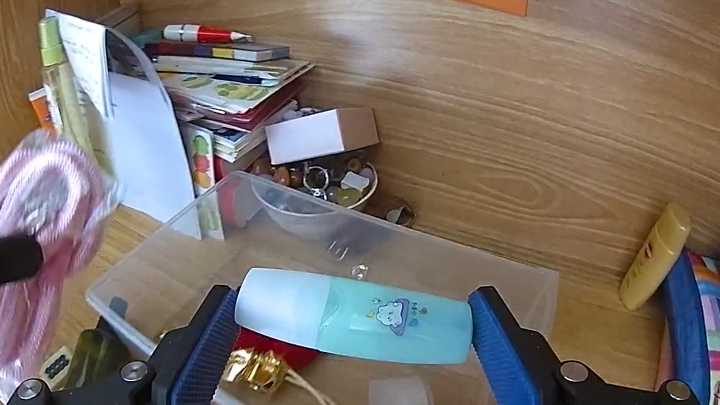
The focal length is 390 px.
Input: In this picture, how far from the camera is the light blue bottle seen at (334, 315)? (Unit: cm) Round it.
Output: approximately 11 centimetres
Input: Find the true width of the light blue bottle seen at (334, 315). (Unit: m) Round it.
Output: approximately 0.02 metres
